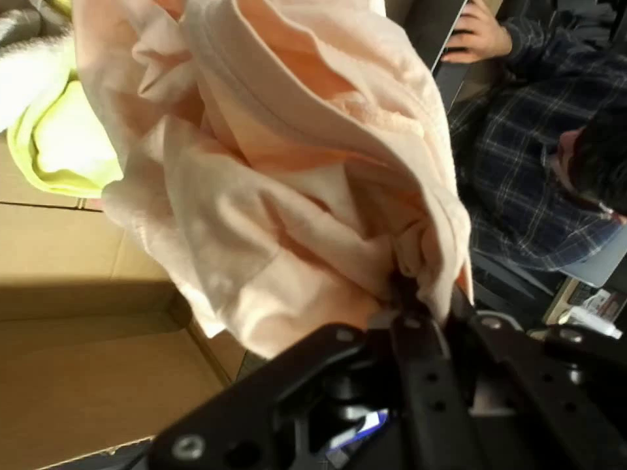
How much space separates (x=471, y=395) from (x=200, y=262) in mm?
93

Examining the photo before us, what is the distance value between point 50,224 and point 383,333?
1.997 feet

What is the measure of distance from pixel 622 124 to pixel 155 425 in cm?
82.9

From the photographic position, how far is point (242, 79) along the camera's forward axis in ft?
0.502

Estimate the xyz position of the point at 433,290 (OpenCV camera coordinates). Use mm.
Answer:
(35, 16, 138)

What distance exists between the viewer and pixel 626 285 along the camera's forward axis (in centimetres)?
249.3

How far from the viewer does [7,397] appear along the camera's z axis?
0.524 meters

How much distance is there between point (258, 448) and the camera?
0.087 metres

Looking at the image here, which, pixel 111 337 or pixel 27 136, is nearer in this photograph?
pixel 27 136

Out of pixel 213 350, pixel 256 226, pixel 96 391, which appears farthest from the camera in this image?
pixel 213 350

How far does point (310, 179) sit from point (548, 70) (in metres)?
1.221

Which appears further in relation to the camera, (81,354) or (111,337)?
(111,337)

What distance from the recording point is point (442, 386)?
93 mm

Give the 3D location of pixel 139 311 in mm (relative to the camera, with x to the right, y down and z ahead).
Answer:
(-270, 120, 761)

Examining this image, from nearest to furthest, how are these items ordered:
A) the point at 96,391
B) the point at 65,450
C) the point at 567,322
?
the point at 65,450, the point at 96,391, the point at 567,322

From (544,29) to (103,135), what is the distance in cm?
103.3

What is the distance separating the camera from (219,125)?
0.164m

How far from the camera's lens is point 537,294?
2.427 m

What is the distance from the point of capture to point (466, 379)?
0.129 metres

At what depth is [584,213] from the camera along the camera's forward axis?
3.218ft

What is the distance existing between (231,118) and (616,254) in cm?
146.0

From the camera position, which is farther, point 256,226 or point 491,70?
point 491,70

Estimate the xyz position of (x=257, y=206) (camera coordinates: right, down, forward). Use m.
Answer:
(-0.018, -0.009, 0.155)
